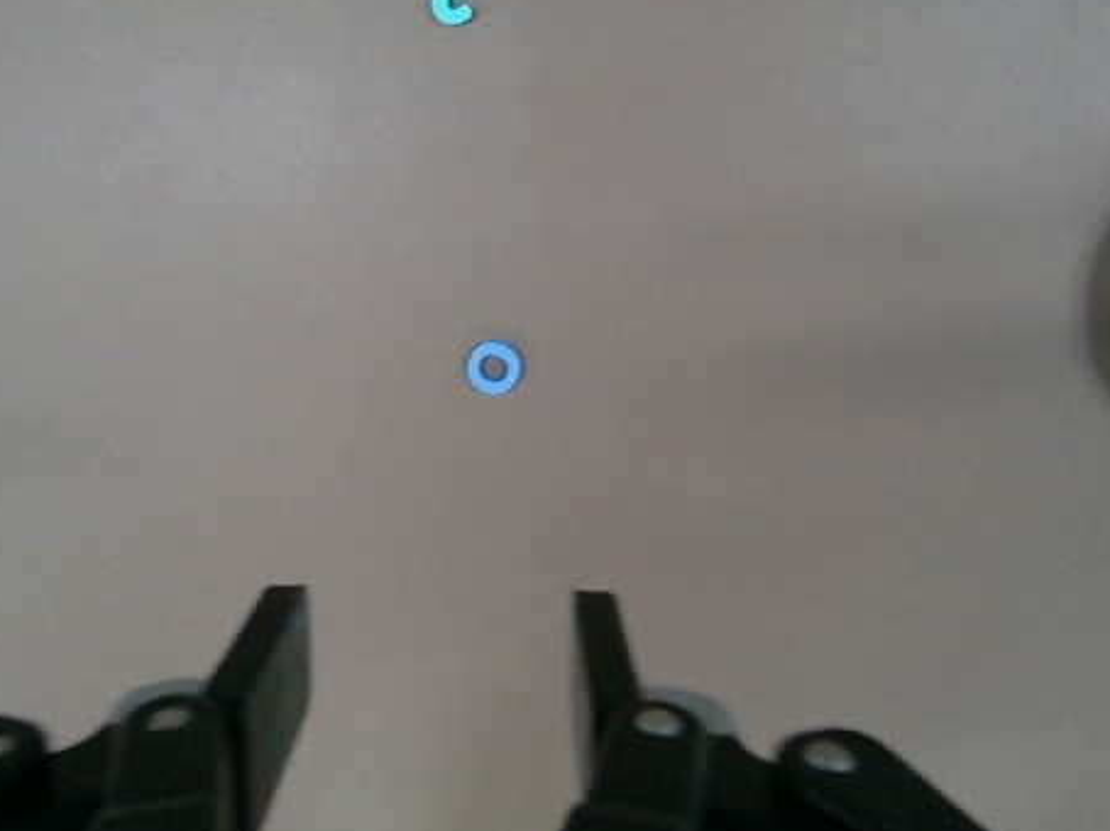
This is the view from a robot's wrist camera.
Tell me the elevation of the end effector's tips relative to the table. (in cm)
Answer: 42.7 centimetres
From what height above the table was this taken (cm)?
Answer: 57.8 centimetres
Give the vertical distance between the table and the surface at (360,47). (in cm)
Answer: 0.0 centimetres
